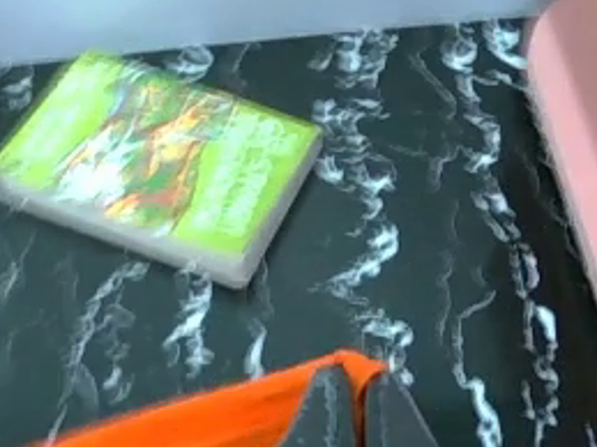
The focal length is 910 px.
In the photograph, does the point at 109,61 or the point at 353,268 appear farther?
the point at 109,61

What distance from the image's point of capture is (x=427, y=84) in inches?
28.16

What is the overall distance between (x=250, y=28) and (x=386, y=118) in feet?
0.445

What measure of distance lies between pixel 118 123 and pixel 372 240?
0.662 ft

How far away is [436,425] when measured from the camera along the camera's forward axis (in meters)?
0.566

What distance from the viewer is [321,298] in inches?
24.31

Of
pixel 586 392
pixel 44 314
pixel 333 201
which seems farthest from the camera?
pixel 333 201

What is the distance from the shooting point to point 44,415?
0.579 m

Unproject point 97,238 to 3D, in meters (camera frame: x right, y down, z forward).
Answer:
(-0.140, 0.011, 0.649)

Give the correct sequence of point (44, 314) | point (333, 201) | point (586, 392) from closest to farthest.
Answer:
point (586, 392) → point (44, 314) → point (333, 201)

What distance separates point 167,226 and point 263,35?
0.210m

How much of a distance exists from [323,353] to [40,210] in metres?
0.229

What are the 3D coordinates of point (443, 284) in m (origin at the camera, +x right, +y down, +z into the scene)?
(0.101, 0.043, 0.620)

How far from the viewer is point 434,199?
658 millimetres

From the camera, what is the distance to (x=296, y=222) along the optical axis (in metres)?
0.651

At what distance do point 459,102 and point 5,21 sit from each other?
35.1 cm

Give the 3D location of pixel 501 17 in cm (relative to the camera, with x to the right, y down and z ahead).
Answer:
(17.0, -17.2, 75.3)

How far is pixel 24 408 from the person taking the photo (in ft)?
1.912

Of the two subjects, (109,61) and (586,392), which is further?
(109,61)

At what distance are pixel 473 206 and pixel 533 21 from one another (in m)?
0.196

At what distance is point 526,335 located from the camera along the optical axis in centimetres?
59.7

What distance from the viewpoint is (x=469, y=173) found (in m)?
0.669

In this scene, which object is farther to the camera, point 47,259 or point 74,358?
point 47,259
